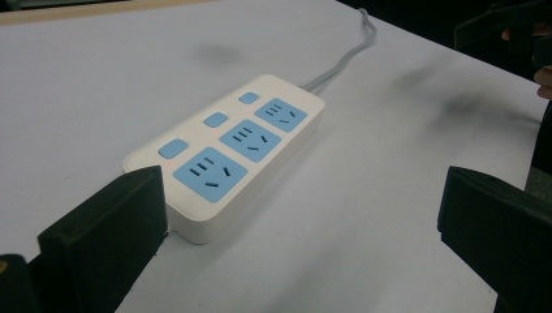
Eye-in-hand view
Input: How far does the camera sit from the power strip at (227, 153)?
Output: 7.6 inches.
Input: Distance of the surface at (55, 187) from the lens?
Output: 7.3 inches.
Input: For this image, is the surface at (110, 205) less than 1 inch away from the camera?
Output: No.
